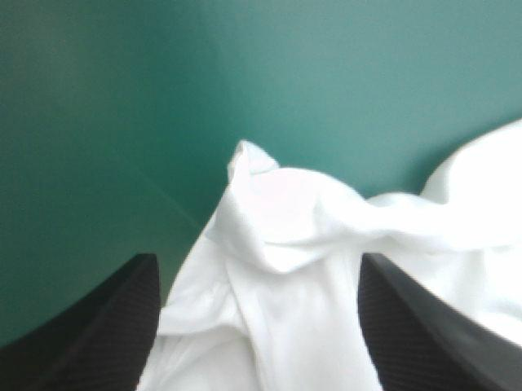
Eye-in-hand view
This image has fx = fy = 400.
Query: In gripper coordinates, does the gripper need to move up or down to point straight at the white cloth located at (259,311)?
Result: Go down.
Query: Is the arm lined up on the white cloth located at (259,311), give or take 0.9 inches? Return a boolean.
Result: false
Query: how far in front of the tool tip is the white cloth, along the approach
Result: Around 1.7 inches forward.
